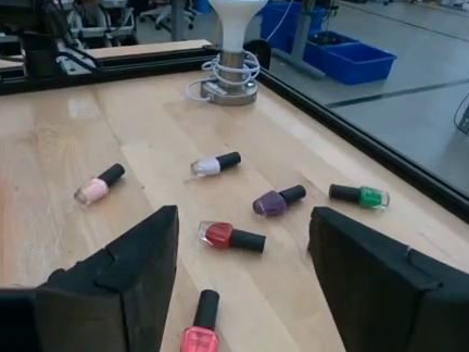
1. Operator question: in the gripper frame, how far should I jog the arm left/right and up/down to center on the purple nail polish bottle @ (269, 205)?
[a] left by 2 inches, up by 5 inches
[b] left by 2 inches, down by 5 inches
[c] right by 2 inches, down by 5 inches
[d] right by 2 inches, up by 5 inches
[c] right by 2 inches, down by 5 inches
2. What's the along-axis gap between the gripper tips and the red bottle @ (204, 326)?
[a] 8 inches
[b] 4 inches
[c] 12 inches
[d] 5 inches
[b] 4 inches
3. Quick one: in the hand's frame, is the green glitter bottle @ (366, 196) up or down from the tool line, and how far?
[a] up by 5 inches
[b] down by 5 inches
[b] down by 5 inches
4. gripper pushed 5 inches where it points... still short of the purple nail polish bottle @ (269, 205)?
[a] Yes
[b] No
[a] Yes
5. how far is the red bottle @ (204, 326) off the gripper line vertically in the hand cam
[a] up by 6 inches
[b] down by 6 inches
[b] down by 6 inches
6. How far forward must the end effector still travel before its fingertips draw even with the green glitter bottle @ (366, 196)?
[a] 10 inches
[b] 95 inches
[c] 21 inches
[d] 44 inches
[a] 10 inches
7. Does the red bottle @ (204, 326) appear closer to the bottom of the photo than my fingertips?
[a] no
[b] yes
[b] yes
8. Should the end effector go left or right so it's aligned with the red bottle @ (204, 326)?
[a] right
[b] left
[b] left
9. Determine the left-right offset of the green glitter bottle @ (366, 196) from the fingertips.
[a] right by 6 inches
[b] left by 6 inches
[a] right by 6 inches
